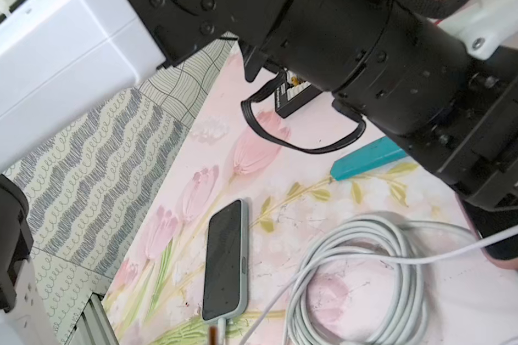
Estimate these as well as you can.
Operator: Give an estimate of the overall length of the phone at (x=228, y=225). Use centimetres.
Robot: 14.8
